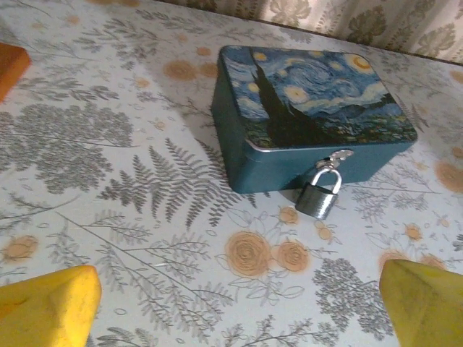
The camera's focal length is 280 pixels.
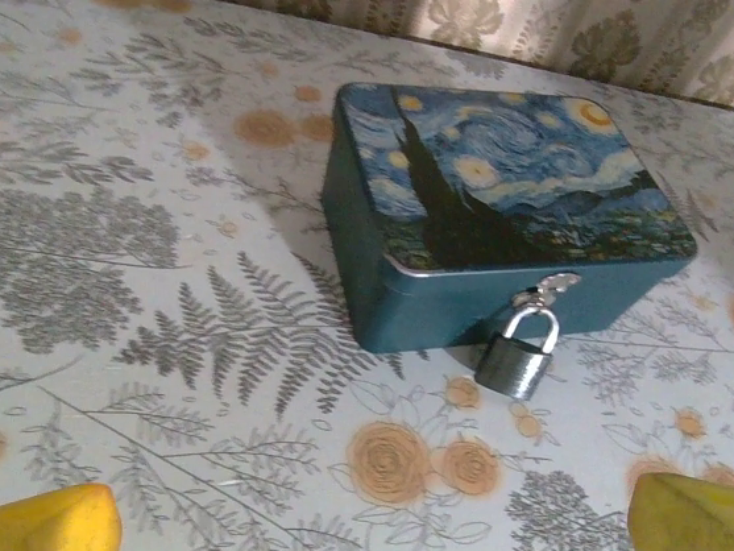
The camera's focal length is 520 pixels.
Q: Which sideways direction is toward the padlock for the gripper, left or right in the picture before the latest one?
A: Right
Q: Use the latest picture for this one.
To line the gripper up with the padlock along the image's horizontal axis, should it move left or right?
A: Right
